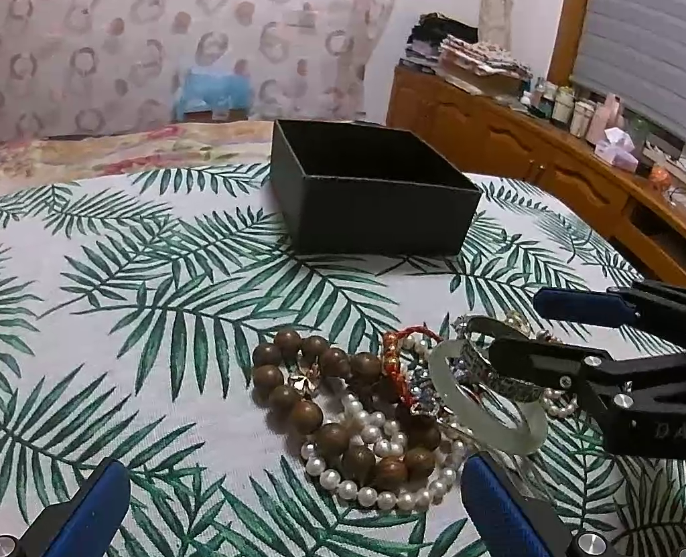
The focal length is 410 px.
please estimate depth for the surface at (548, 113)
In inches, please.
About 63.4in.
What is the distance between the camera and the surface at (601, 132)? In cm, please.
About 130.0cm.
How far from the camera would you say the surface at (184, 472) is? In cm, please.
About 13.9cm.
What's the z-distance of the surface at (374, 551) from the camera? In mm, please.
About 129mm.
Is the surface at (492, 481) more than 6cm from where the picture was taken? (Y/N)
Y.
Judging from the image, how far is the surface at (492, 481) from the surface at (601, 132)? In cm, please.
About 168.0cm.
